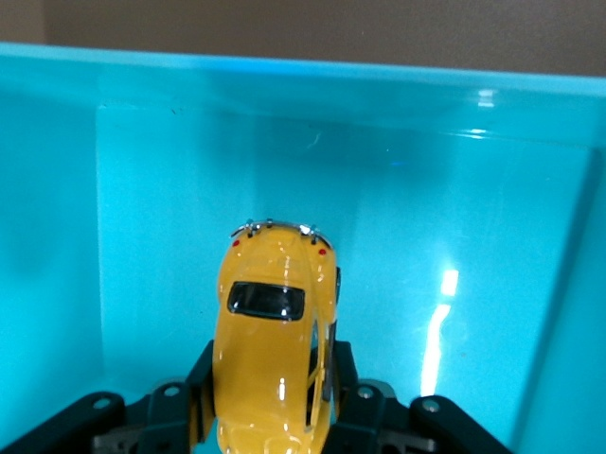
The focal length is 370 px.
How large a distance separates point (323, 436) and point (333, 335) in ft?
0.126

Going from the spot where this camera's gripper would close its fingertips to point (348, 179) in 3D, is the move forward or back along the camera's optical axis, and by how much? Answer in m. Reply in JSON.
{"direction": "forward", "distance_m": 0.045}

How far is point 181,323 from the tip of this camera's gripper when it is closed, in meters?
0.124

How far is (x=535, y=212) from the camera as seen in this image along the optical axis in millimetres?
187

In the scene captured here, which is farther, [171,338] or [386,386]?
[171,338]

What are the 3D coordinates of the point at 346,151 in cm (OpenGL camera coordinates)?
(2.3, 4.3, -20.6)

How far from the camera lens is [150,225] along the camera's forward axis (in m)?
0.250

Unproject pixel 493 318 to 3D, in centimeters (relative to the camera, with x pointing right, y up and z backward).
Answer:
(10.6, -5.0, -20.4)

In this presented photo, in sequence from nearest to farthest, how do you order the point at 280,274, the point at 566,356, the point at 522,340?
the point at 280,274
the point at 566,356
the point at 522,340

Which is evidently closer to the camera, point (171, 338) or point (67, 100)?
point (67, 100)

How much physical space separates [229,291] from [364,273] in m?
0.108

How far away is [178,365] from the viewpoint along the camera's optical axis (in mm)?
268

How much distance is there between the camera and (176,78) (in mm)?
149

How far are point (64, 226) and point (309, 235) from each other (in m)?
0.186

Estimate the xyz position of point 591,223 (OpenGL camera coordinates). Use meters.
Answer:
(0.141, 0.002, -0.179)

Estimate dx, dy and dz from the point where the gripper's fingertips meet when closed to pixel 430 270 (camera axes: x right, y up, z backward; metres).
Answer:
(0.082, 0.036, -0.044)

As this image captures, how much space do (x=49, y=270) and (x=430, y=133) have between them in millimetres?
247

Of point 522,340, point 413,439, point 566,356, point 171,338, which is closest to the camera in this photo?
point 413,439

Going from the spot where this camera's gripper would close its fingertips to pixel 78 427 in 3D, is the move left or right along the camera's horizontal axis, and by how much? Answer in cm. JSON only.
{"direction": "left", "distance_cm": 5.1}

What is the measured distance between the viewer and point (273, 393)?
0.127 m

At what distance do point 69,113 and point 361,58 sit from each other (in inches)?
7.11

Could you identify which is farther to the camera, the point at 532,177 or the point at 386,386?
the point at 532,177

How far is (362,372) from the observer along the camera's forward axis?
0.231 metres

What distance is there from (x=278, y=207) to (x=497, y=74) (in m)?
0.145

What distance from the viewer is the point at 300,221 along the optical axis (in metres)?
0.221

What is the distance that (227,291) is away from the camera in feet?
0.426

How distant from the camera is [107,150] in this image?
0.247 m
